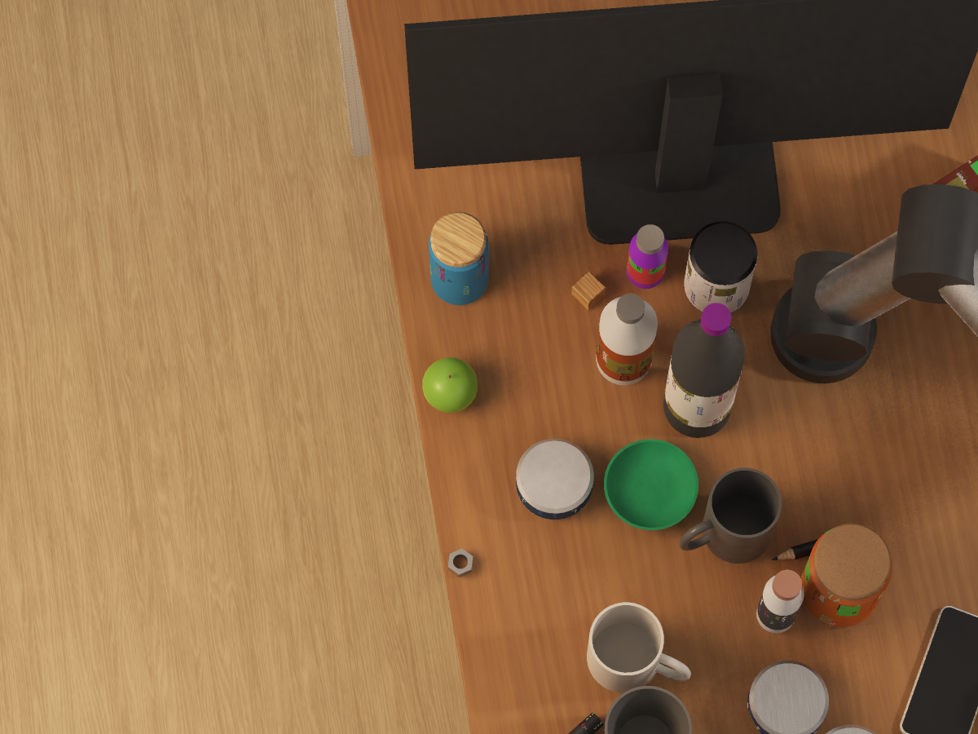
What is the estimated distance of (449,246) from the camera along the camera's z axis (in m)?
3.229

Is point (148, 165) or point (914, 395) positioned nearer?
point (914, 395)

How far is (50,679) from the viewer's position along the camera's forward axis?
3.916m

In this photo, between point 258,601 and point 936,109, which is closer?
point 936,109

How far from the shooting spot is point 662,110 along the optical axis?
3.223 m

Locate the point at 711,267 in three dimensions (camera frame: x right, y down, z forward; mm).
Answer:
(242, -109, 3250)

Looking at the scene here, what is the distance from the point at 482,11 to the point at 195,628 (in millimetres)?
969

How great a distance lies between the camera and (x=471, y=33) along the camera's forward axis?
2992mm

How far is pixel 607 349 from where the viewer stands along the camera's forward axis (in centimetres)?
323.2

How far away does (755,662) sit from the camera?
3226mm

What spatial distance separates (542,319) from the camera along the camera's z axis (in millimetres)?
3348

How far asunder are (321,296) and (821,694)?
3.810 ft

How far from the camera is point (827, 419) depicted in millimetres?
3311

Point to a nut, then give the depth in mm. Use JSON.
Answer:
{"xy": [460, 554], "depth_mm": 3253}

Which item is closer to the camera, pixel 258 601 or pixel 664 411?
pixel 664 411

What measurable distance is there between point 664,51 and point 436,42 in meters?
0.244

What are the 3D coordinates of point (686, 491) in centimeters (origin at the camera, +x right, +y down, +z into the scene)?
(21.7, 13.6, 327.5)

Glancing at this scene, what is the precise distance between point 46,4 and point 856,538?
64.20 inches

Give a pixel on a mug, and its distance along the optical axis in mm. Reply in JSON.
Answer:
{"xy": [737, 517], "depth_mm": 3272}
